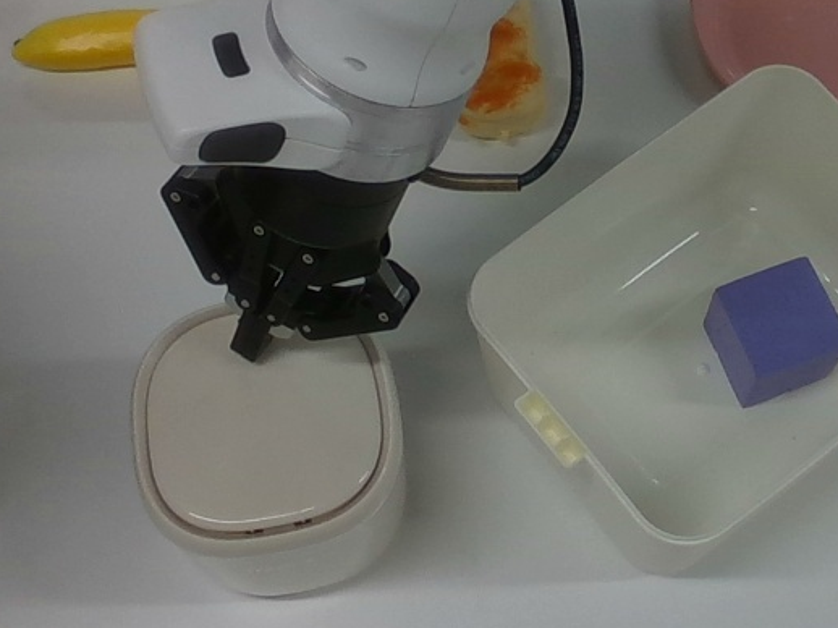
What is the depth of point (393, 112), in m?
0.544
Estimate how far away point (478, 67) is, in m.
0.559
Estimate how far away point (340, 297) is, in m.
0.697
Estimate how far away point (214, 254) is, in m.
0.681
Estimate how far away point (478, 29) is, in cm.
52.4
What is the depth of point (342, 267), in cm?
65.3
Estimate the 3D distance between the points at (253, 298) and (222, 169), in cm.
6.8
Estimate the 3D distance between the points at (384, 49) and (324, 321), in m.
0.197
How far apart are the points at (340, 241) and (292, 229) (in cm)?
2.2
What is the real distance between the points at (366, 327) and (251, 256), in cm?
6.2
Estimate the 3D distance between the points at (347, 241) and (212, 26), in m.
0.113
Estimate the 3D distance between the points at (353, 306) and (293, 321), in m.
0.039
